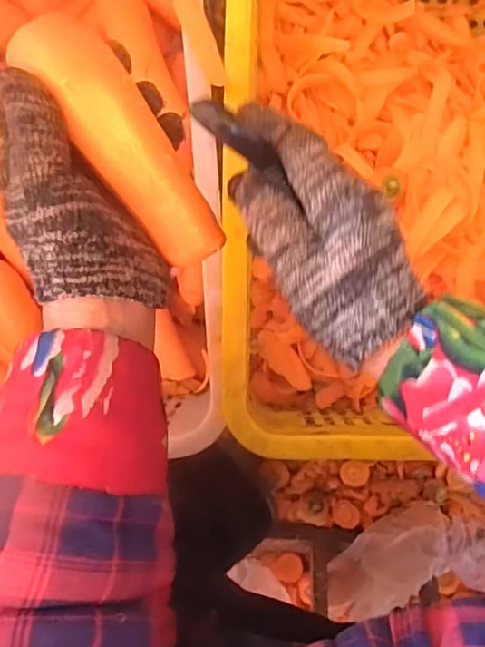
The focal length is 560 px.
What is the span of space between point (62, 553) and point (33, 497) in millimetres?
27

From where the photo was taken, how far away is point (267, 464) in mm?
713

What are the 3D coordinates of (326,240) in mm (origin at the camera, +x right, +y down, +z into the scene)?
(41, -38, 259)

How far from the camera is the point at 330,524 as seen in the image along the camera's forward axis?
70.6 cm

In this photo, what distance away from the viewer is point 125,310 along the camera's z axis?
279mm

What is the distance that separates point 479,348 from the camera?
0.799 ft

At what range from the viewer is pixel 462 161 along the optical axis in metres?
0.518

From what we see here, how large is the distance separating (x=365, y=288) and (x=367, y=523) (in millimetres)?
534

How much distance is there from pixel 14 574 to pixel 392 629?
0.170 metres

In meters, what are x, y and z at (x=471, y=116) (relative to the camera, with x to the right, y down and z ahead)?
(0.228, -0.200, 0.539)

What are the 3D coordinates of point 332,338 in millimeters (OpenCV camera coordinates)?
(45, 8, 265)

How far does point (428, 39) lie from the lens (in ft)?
2.027

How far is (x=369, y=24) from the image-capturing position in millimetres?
607

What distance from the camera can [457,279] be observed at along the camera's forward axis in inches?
18.54

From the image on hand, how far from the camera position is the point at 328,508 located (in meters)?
0.709
